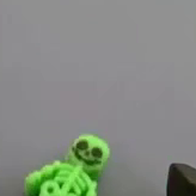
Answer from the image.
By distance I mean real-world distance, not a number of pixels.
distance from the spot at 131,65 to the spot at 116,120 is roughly 1.1 inches
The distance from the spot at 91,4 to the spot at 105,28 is 0.6 inches.
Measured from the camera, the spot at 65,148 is 4.9 inches away.
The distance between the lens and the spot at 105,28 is 6.5 inches.
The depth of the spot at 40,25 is 6.2 inches.
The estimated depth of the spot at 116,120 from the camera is 5.3 inches.
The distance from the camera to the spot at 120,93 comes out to 5.6 inches.
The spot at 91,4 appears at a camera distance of 6.8 inches.
